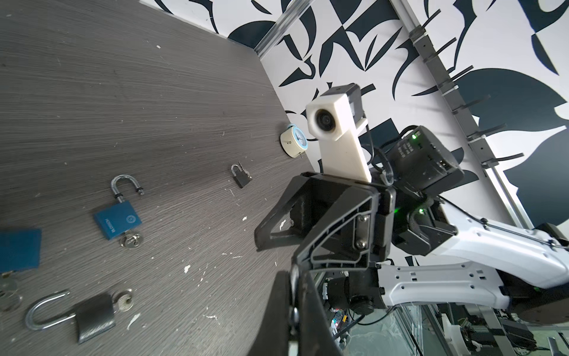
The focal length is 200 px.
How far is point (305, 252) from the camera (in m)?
0.138
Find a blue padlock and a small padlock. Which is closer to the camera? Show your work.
Blue padlock: pixel (117, 219), depth ≈ 25.2 cm
Small padlock: pixel (241, 176), depth ≈ 44.4 cm
Depths: 25.2 < 44.4
Closer: blue padlock
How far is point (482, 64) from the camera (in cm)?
50.6
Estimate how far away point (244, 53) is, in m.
0.692
